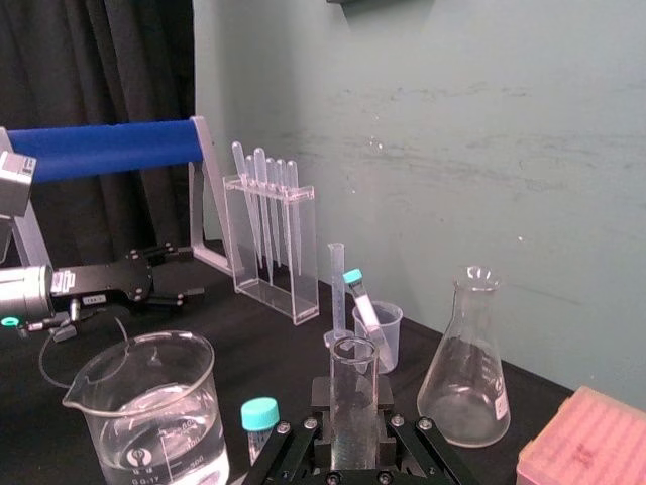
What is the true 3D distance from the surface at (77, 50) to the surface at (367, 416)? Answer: around 112.5 centimeters
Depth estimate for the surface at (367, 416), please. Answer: around 14.5 centimeters
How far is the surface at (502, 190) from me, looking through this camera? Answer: around 67.7 centimeters
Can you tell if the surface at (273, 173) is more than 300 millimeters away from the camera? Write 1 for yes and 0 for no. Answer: 1
